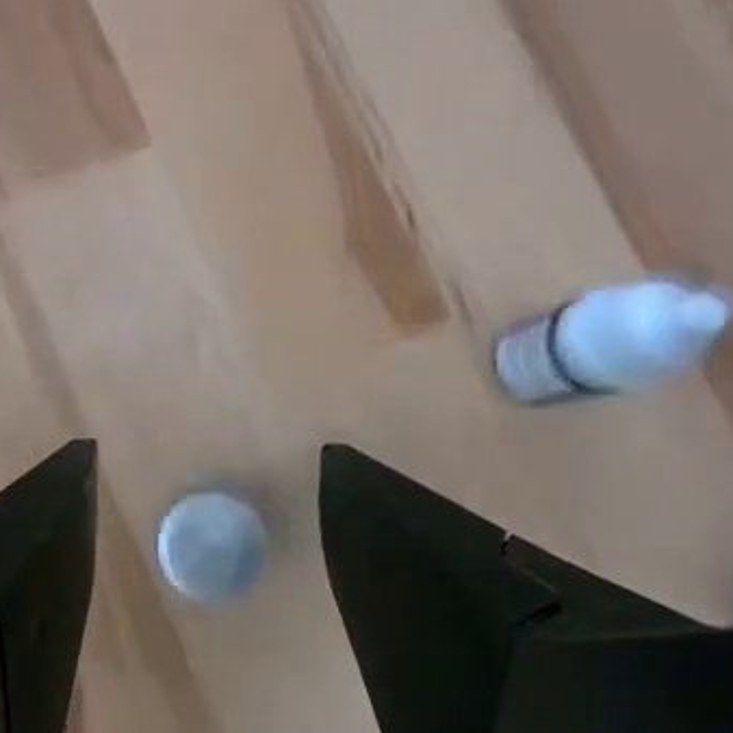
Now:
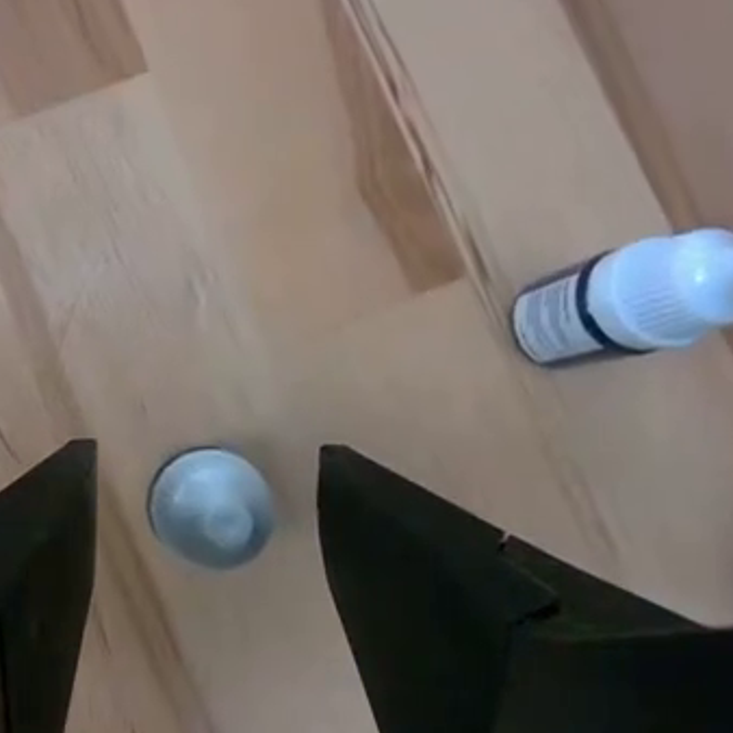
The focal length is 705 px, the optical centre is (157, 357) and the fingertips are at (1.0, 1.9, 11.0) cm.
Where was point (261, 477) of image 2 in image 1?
[253, 512]
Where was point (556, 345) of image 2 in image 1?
[532, 386]
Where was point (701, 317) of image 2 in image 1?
[656, 362]
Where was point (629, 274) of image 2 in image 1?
[591, 324]
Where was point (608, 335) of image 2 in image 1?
[576, 378]
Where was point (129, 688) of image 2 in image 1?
[142, 704]
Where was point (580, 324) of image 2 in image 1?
[551, 368]
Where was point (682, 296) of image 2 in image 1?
[637, 343]
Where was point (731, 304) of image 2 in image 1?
[681, 350]
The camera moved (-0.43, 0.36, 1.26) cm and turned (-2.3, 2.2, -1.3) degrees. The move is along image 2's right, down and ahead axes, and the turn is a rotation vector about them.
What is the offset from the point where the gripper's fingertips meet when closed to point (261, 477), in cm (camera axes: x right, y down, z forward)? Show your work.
Same point in image 1: (253, 512)
Lens distortion: small
Without the rotation = (253, 512) rotated by (2.3, -2.2, 1.3) degrees = (222, 484)
Parallax in x = 222 - 261 = -39 px
Pixels from centre = 222 - 157 = 65 px
Depth = (focal length × move right - pixels from centre × move ahead) / parallax = (705 × (-0.43) - 65 × 1.26) / (-39) = (-303.15 - 81.9) / (-39) = -385.05 / (-39) = 9.9 cm
Right of the camera = (x - centre x) × depth / focal length = (261 - 157) × 9.9 / 705 = 1.5 cm
Down from the camera = (y - centre y) × depth / focal length = (477 - 357) × 9.9 / 705 = 1.7 cm
Offset = (right, down, depth) - fingertips = (1.5, 1.7, 9.9) - (1.0, 1.9, 11.0) = (0.5, -0.2, -1.1) cm
Is that point where the fingertips would close? yes
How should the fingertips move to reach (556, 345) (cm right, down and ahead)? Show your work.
Same point in image 1: (532, 386)
Lens distortion: small
Without the rotation = (532, 386) rotated by (2.3, -2.2, 1.3) degrees = (497, 365)
Parallax in x = 497 - 556 = -59 px
Pixels from centre = 497 - 157 = 340 px
Depth = (focal length × move right - pixels from centre × move ahead) / parallax = (705 × (-0.43) - 340 × 1.26) / (-59) = (-303.15 - 428.4) / (-59) = -731.55 / (-59) = 12.4 cm
Right of the camera = (x - centre x) × depth / focal length = (556 - 157) × 12.4 / 705 = 7.0 cm
Down from the camera = (y - centre y) × depth / focal length = (345 - 357) × 12.4 / 705 = -0.2 cm
Offset = (right, down, depth) - fingertips = (7.0, -0.2, 12.4) - (1.0, 1.9, 11.0) = (6.0, -2.1, 1.4) cm
Is that point where the fingertips would close? no
